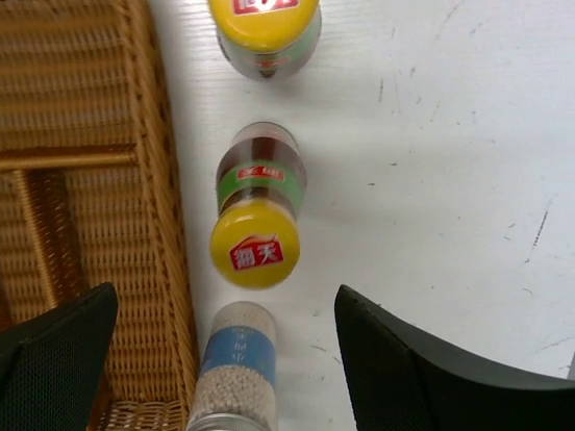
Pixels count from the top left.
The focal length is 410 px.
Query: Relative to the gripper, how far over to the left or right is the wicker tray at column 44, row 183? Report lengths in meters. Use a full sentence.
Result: Seen from the wrist camera, the wicker tray at column 44, row 183 is offset from the fingertips by 0.143 meters left.
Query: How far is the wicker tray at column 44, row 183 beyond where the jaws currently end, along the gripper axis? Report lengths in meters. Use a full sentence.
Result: In the pointing direction, the distance still to close between the jaws and the wicker tray at column 44, row 183 is 0.147 meters.
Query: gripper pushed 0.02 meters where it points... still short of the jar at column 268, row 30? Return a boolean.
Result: true
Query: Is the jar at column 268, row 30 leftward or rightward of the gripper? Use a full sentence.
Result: To reach the jar at column 268, row 30, the hand has to go right.
